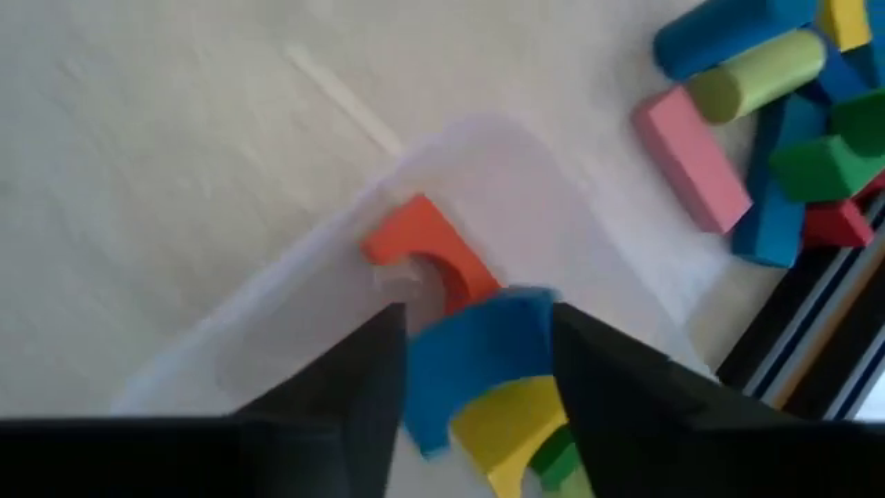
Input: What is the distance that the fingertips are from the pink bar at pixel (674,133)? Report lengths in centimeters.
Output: roughly 16.9 cm
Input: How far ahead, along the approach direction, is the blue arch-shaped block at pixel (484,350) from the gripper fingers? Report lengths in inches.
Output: roughly 0.7 in
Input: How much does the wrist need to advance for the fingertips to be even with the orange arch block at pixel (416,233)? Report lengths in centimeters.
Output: roughly 6.9 cm
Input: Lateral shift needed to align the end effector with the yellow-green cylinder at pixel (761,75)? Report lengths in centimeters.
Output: right 14.3 cm
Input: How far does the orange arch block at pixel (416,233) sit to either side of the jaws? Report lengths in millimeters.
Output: left 21 mm
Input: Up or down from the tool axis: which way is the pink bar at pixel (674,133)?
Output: up
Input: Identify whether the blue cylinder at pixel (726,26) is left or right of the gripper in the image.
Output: right
